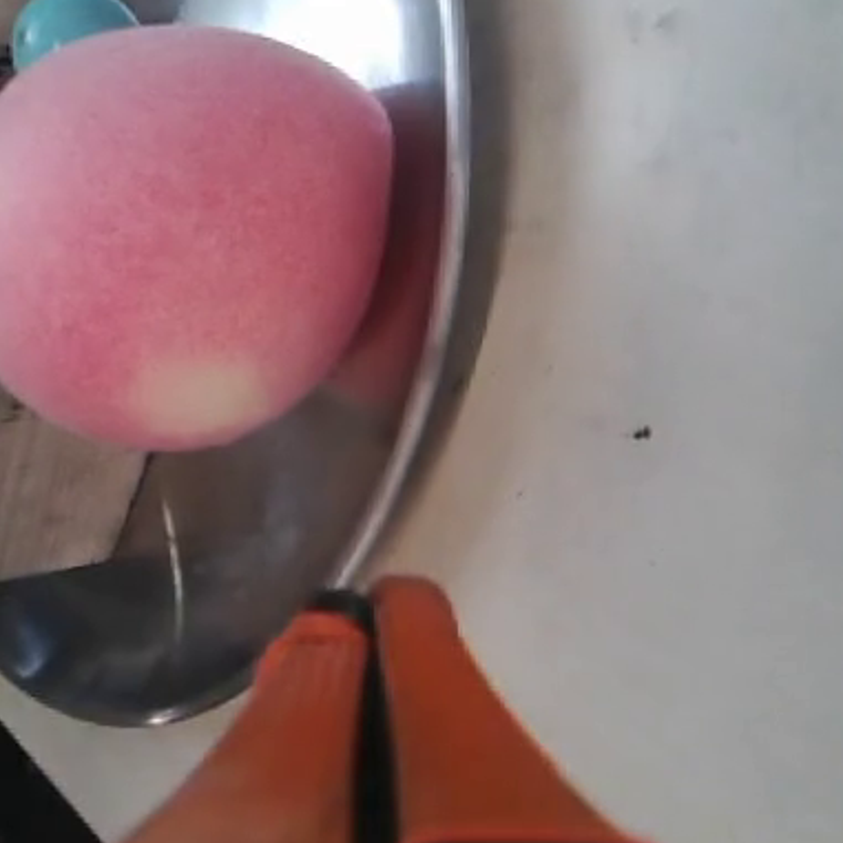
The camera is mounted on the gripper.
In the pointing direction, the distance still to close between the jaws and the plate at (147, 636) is 13.9 centimetres.
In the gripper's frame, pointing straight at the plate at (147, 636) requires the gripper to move down.
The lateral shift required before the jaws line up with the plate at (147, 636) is 5.7 centimetres left.
